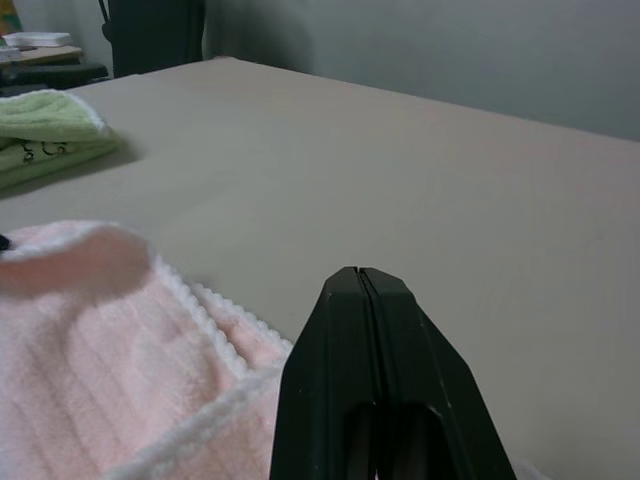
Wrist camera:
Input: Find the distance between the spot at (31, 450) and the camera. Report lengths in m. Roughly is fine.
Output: 0.14 meters.
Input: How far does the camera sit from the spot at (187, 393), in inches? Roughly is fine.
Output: 6 inches.
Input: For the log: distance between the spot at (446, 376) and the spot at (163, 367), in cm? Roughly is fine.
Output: 14 centimeters.
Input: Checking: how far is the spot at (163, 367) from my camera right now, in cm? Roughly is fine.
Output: 16 centimeters.
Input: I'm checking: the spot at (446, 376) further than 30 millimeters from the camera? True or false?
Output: True.
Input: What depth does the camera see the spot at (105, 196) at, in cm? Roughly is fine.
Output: 33 centimeters.
